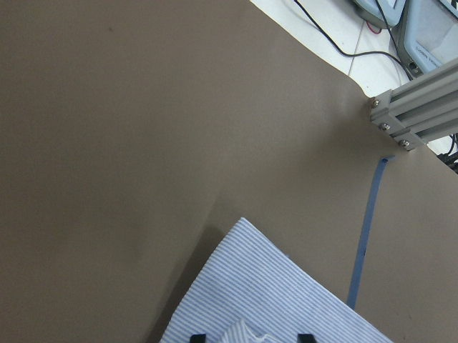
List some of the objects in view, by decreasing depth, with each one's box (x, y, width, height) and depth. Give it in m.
1. blue tape strip: [346, 156, 48, 153]; 0.332 m
2. white striped cloth: [160, 219, 231, 124]; 0.256 m

